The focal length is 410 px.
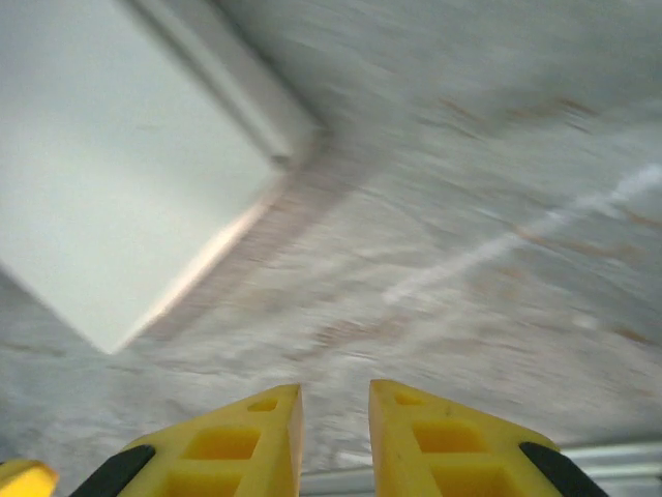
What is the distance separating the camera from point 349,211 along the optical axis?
0.156m

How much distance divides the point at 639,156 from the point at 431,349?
10.1cm

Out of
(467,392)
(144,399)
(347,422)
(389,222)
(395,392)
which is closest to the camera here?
(395,392)

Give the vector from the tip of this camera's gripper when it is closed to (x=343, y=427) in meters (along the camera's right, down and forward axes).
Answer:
(0.005, 0.064, 0.133)

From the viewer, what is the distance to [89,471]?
498 mm

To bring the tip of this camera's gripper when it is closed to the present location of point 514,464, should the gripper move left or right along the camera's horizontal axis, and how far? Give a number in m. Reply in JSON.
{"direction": "right", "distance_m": 0.025}

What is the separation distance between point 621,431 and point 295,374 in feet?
0.483

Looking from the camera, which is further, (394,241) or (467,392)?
(467,392)

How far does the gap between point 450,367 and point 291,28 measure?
14.4 cm

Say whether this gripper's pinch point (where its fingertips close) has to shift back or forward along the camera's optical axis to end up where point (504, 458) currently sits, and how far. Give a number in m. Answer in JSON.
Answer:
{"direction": "back", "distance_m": 0.034}

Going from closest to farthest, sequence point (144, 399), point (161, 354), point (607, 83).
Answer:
point (607, 83) → point (161, 354) → point (144, 399)

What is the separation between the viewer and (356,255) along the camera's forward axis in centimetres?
16.5

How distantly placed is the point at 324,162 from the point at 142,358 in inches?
8.79

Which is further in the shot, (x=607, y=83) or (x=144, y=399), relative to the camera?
(x=144, y=399)

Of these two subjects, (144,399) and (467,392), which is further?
(144,399)

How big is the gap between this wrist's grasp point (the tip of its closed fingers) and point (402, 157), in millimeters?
82

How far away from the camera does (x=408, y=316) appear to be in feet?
0.552

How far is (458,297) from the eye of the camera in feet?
0.504

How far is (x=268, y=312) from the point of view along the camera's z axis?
205 mm

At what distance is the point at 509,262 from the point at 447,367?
0.191ft

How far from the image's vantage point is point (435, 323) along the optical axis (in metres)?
0.164

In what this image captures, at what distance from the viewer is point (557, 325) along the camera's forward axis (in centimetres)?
14.2

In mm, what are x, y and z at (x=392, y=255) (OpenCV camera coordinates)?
(23, 2, 157)

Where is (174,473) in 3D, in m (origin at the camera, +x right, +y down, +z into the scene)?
(-0.023, 0.033, 0.058)

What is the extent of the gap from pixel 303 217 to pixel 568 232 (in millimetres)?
95

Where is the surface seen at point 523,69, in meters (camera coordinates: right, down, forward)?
(0.053, -0.049, 0.110)

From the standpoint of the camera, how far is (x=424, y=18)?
114mm
